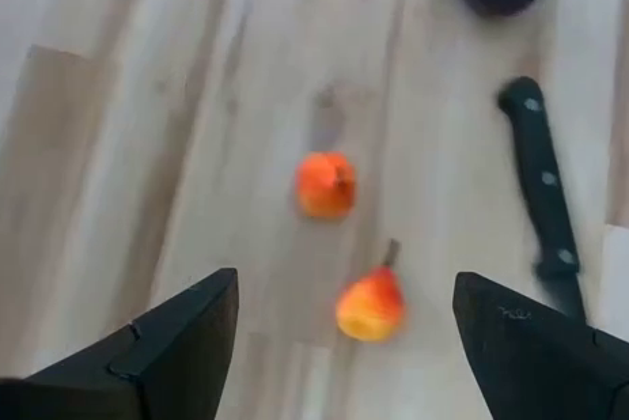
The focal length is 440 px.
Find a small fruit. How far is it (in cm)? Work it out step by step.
Pixel: (371, 309)
Endpoints: (361, 279), (402, 316)
Size in pixels = √((402 - 361)² + (316 - 279)²) = 55 px
Real size ≈ 2.4 cm
Distance from the camera = focal length × real size / size in pixels = 440 × 2.4 / 55 = 19.2 cm
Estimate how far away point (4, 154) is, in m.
0.21
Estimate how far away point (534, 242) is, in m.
0.23
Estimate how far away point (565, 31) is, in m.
0.25
